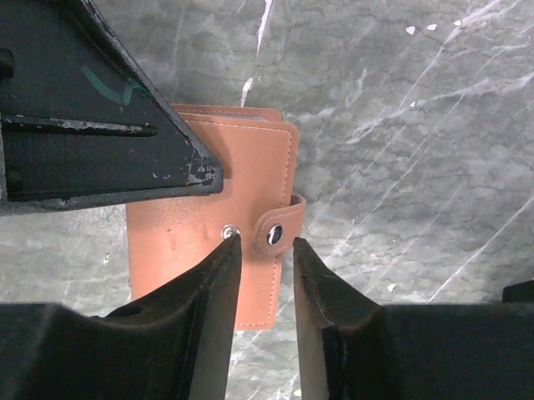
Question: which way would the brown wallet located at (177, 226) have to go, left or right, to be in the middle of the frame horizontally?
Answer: Right

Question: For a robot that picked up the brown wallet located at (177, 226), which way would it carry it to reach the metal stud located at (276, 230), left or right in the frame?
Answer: Right

